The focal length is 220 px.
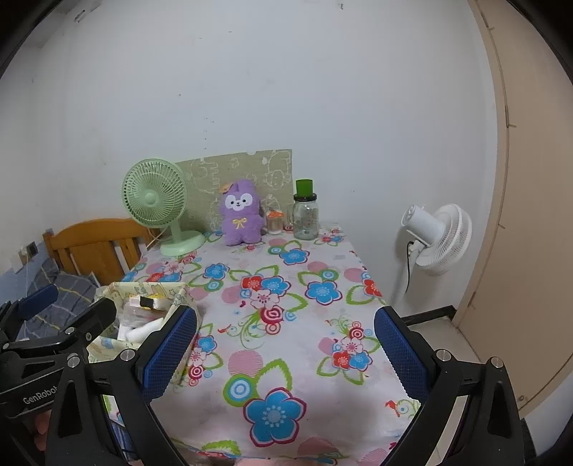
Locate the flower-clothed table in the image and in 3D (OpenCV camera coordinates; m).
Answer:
[287,323], at (0.005, 0.144, 0.394)

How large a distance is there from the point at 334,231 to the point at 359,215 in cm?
15.4

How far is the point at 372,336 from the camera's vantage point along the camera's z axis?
1.118ft

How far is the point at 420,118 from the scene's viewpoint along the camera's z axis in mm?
639

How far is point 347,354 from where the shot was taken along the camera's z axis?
316mm

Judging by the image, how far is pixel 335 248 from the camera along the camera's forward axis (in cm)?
63.7

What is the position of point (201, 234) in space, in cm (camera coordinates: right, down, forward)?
(-29.8, -3.8, 74.9)

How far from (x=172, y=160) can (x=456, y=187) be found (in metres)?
1.205

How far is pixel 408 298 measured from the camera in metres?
1.042

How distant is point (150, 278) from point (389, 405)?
635mm

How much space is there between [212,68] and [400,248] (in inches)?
41.41

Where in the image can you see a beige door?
[519, 215]

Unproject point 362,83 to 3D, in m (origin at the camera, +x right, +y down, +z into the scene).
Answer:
(0.279, -0.576, 0.593)

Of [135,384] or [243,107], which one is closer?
[135,384]

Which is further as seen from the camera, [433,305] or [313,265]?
[433,305]

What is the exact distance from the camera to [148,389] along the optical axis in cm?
5.6

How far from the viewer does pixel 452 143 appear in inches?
26.42

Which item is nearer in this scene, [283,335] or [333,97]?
[283,335]

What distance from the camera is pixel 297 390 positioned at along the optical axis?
0.871 ft
